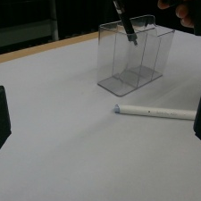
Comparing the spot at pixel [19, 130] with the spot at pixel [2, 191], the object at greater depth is the spot at pixel [19, 130].
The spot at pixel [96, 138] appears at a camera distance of 9.6 inches.
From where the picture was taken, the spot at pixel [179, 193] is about 7.4 inches away.
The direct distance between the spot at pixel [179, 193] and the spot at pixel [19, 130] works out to 7.8 inches.
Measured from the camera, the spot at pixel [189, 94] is 13.2 inches away.
